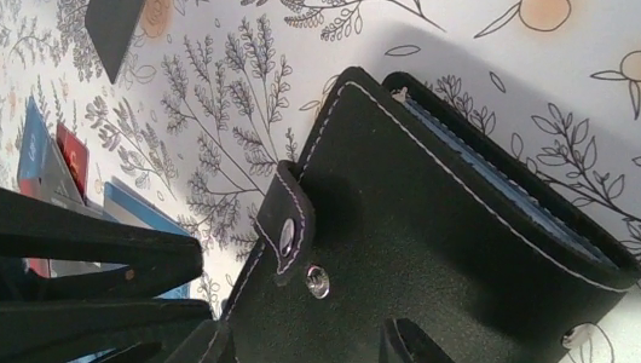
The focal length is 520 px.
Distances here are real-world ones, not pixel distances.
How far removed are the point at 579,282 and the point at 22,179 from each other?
0.418 meters

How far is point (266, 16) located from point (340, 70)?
3.9 centimetres

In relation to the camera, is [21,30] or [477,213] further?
[21,30]

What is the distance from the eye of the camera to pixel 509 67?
115 millimetres

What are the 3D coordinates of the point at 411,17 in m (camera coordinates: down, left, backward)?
(-0.042, -0.023, -0.132)

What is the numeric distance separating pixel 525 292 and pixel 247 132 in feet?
0.380

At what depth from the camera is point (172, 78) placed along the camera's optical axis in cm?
22.1

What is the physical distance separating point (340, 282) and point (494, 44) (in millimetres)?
68

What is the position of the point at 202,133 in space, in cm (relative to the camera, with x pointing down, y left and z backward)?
(-1.9, 4.8, -20.8)

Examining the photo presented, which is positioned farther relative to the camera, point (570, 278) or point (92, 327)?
point (92, 327)

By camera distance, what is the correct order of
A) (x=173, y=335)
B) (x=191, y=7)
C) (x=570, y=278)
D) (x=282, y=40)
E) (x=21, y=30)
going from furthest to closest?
1. (x=21, y=30)
2. (x=191, y=7)
3. (x=282, y=40)
4. (x=173, y=335)
5. (x=570, y=278)

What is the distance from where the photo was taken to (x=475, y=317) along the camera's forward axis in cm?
10.7

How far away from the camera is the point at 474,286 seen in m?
0.106

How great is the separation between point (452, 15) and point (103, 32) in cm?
21.0

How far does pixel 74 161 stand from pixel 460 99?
265 mm

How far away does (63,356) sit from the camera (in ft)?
0.428

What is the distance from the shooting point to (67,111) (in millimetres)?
317

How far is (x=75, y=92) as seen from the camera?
0.305 m

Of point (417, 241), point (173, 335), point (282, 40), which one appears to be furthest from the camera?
point (282, 40)

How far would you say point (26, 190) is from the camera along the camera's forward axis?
0.394 m

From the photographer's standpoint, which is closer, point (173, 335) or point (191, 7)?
point (173, 335)

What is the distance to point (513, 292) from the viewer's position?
10.0cm

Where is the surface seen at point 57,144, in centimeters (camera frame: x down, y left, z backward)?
(-2.4, 17.2, -33.1)
